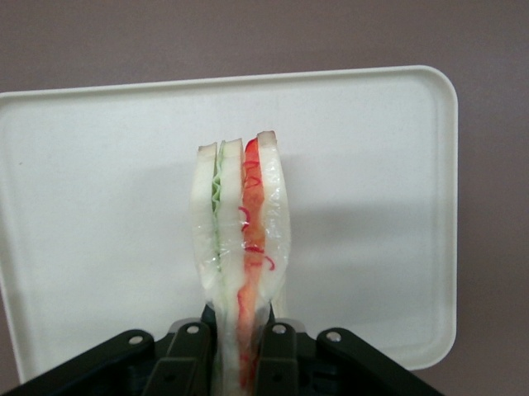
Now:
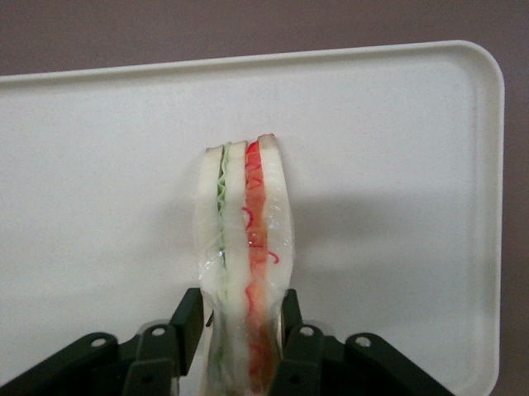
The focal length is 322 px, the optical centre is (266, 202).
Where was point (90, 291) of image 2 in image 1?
[123, 263]
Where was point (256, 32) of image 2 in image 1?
[262, 56]
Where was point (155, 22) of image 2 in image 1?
[182, 47]
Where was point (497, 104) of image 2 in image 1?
[453, 116]
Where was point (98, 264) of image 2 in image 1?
[131, 240]
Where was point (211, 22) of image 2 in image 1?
[226, 47]
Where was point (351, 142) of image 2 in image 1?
[337, 144]
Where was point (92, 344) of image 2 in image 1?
on the gripper
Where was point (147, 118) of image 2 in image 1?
[173, 123]
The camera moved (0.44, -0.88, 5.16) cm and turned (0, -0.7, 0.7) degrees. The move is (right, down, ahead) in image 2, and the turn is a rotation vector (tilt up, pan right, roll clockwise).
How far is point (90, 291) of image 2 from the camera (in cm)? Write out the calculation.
In image 1: (123, 263)
Lens distortion: small
Without the rotation = (123, 263) rotated by (0, 0.7, -0.7) degrees = (128, 264)
Parallax in x = 128 - 90 = 38 px
Pixels from centre = 128 - 266 = -138 px
Depth = (focal length * move right - pixels from centre * move ahead) / parallax = (322 * 0.44 - (-138) * 5.16) / 38 = (141.68 - (-712.08)) / 38 = 853.76 / 38 = 22.5 cm
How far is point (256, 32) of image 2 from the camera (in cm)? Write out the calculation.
In image 1: (262, 56)
Lens distortion: small
Without the rotation = (262, 56) rotated by (0, 0.7, -0.7) degrees = (264, 56)
Parallax in y = 56 - 32 = 24 px
Pixels from centre = 56 - 202 = -146 px
Depth = (focal length * move down - pixels from centre * move ahead) / parallax = (322 * (-0.88) - (-146) * 5.16) / 24 = (-283.36 - (-753.36)) / 24 = 470 / 24 = 19.6 cm
